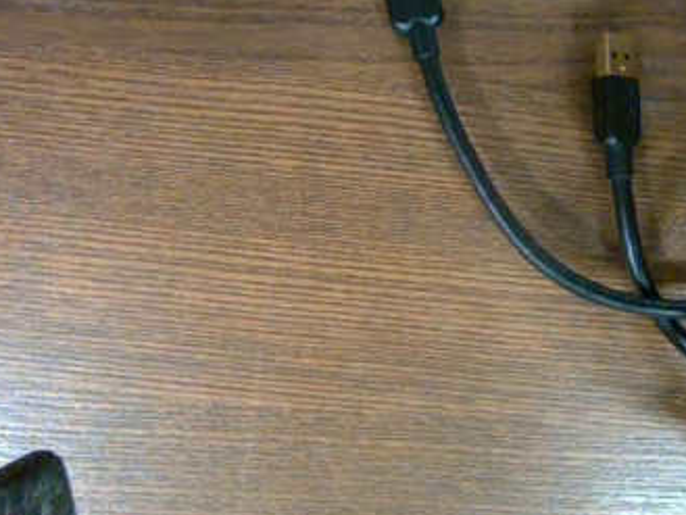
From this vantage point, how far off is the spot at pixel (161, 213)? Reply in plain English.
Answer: From where the picture was taken, the spot at pixel (161, 213) is about 205 millimeters away.
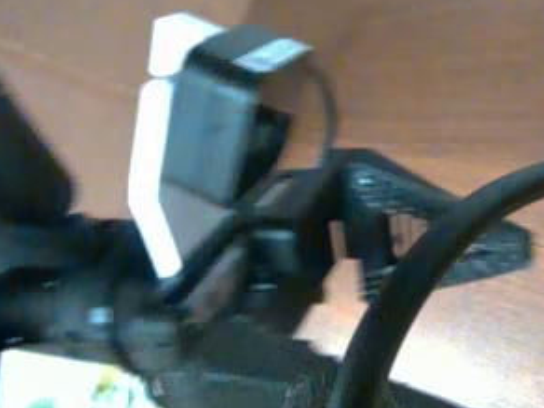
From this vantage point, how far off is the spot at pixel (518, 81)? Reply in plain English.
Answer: From where the picture was taken, the spot at pixel (518, 81) is about 478 millimeters away.
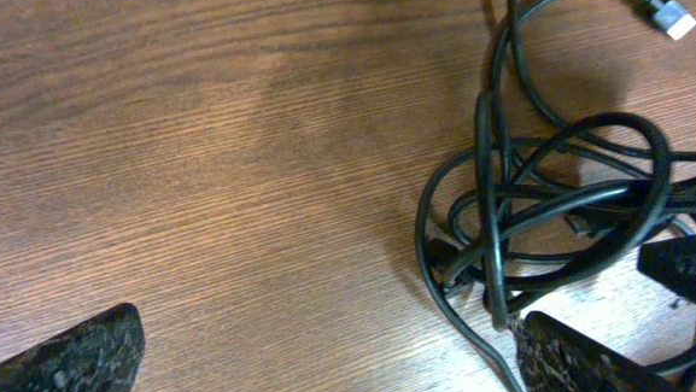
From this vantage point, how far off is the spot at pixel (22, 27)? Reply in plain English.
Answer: From where the picture was taken, the spot at pixel (22, 27) is about 170 millimeters away.
